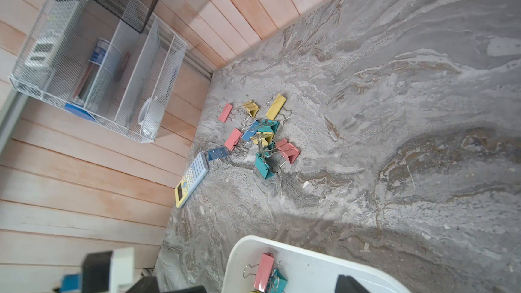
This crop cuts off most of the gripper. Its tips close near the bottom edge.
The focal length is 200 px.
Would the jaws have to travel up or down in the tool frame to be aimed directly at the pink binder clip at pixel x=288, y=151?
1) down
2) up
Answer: 1
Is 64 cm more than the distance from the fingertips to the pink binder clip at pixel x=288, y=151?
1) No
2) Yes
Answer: 2
